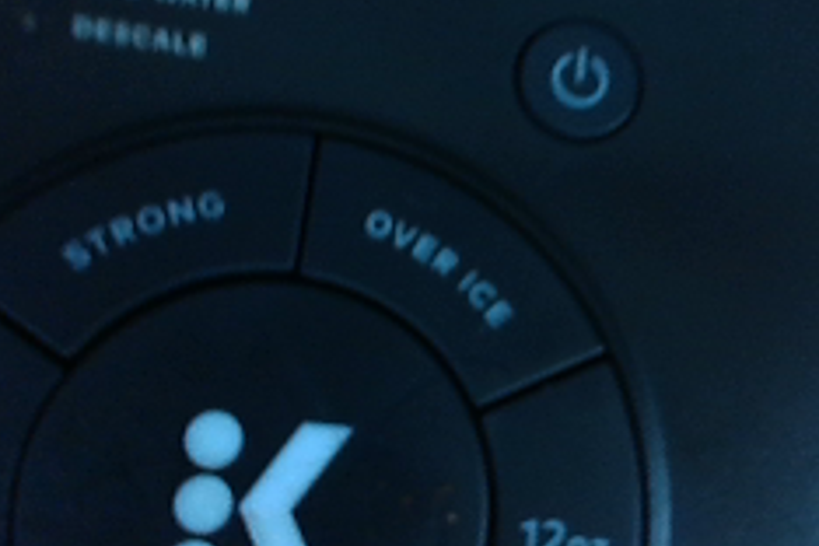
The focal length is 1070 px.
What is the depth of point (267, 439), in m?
0.09
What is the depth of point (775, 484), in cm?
9.8
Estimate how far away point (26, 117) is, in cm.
9.5
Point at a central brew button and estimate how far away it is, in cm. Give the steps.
Location: (260, 505)
Endpoints: (22, 470), (484, 470)
Size in pixels = 484 - 22 = 462 px
Actual size ≈ 3.8 cm
Distance from the camera = focal length · actual size / size in pixels = 1070 · 3.8 / 462 = 8.8 cm
